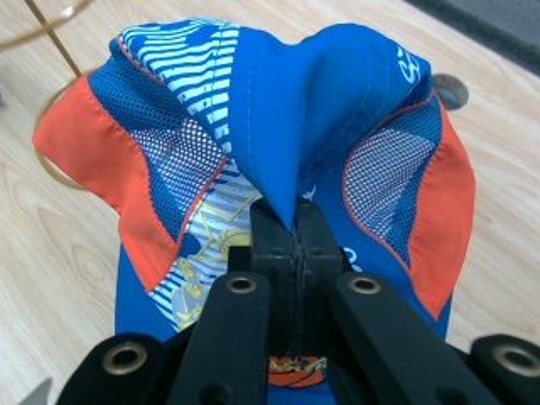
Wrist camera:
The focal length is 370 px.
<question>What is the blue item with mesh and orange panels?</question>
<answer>A piece of fabric, likely clothing</answer>
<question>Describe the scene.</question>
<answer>A black gripper reaches in from the bottom of the view and pinches a colourful piece of fabric with mesh panels and printed patterns. The surface beneath is light wood-grain, with gold-coloured curved rods at the upper left and a dark grey area in the upper right corner.</answer>
<question>How far is the spot at <410, 140> located from the spot at <22, 78> (inches)? Just the number.</question>
<answer>17.5</answer>
<question>The spot near <291, 108> is how far from the camera (inches)? Just the number.</question>
<answer>4.1</answer>
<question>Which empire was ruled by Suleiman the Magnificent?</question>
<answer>Suleiman the Magnificent ruled the Ottoman Empire.</answer>
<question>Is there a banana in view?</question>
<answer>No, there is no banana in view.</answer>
